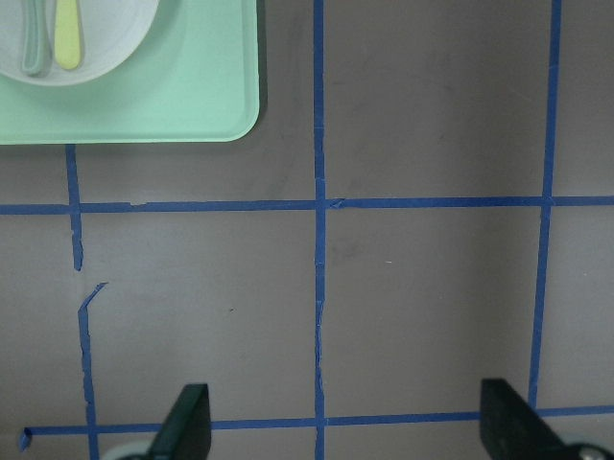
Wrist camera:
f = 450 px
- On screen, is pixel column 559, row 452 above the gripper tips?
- No
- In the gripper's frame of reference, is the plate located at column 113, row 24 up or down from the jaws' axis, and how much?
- Up by 0.223m
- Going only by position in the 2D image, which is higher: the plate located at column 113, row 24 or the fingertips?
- The plate located at column 113, row 24
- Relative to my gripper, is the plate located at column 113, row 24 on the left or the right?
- Left
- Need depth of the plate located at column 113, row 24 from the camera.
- 0.413m
